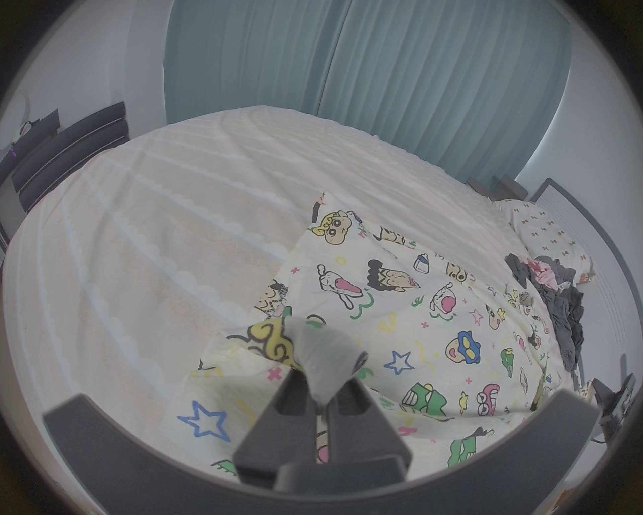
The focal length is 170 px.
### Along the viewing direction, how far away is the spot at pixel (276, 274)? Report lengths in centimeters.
16.4

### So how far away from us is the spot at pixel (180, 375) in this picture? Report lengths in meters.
0.089

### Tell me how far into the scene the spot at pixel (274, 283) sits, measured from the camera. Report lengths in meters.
0.157

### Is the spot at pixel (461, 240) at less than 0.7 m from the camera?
yes

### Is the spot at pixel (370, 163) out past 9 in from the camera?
yes

